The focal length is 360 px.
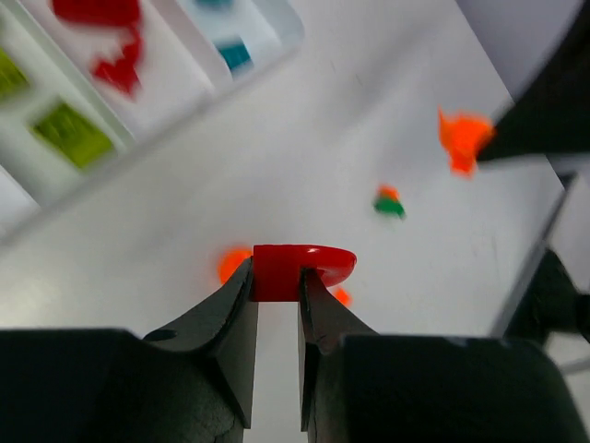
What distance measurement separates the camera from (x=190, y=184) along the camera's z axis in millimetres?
321

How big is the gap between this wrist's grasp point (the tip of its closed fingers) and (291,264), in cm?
2.1

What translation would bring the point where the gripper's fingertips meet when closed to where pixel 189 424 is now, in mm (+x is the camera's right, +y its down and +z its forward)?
(-5, 3, -112)

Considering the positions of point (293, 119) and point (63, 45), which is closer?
point (63, 45)

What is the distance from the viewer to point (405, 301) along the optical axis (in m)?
0.420

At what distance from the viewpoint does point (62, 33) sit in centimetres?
28.3

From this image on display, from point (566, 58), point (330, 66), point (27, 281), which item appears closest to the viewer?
point (566, 58)

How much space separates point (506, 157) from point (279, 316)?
20.4 centimetres

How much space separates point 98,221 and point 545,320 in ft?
1.875

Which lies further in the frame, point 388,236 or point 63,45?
point 388,236

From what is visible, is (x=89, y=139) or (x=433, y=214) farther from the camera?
(x=433, y=214)

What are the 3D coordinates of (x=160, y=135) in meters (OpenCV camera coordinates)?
(-0.114, -0.076, 0.308)

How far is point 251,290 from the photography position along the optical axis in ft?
0.350

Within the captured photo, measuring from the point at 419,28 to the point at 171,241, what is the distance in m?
0.446

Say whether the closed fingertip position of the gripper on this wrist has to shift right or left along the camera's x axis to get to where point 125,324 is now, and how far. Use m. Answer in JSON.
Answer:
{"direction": "left", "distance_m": 0.126}

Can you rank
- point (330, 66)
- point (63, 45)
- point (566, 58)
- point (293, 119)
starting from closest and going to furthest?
point (566, 58) < point (63, 45) < point (293, 119) < point (330, 66)

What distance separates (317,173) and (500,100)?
380 mm

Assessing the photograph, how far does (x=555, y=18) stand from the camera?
51.6cm

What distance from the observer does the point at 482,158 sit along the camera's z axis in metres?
0.229

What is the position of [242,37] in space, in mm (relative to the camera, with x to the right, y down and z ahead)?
(-52, -189, 363)

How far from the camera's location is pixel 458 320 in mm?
459

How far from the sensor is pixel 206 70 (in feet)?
1.087

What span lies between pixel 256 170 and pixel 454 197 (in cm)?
28.5

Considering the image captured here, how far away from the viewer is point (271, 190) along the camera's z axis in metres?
0.358

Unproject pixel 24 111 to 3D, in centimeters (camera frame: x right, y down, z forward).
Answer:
(-20.0, -8.4, 26.5)

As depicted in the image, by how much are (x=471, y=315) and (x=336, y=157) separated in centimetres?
27.8

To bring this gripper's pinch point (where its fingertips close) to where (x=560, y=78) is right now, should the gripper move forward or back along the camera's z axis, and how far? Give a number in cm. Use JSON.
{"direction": "forward", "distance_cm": 4.3}
